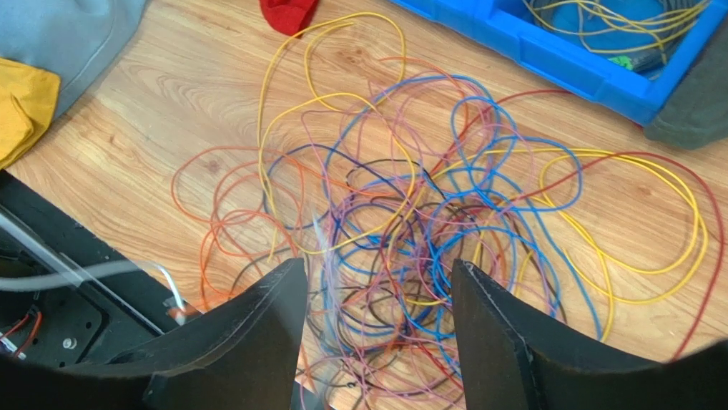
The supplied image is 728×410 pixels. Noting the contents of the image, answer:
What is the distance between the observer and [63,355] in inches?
16.27

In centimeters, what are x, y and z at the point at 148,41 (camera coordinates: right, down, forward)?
(-23.9, -18.2, 52.1)

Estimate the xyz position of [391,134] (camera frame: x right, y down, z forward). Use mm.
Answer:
(25, -61, 405)

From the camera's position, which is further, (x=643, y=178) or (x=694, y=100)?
(x=643, y=178)

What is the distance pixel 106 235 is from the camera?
0.46 m

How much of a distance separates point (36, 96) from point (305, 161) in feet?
0.97

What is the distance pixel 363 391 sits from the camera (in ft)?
1.12

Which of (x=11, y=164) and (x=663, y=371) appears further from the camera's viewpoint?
(x=11, y=164)

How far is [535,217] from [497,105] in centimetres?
10.2

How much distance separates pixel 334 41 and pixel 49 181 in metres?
0.33

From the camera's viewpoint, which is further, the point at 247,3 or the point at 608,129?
the point at 247,3

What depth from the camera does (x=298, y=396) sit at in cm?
36.4

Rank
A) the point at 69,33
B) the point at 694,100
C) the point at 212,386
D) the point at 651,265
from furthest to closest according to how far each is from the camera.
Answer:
the point at 69,33 → the point at 651,265 → the point at 694,100 → the point at 212,386

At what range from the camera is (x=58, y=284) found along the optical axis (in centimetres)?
44.1

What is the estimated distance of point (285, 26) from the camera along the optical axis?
18.51 inches

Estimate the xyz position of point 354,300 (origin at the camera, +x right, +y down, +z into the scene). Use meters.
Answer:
(-0.007, 0.076, 0.366)

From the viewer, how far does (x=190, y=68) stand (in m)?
0.49

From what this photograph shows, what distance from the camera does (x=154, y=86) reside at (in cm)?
49.8

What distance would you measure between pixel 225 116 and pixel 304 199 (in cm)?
12.9

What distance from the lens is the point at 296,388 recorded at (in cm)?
36.7

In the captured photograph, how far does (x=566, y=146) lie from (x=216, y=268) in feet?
1.04

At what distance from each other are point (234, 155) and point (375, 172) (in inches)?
5.56

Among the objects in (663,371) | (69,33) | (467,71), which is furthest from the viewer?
(69,33)
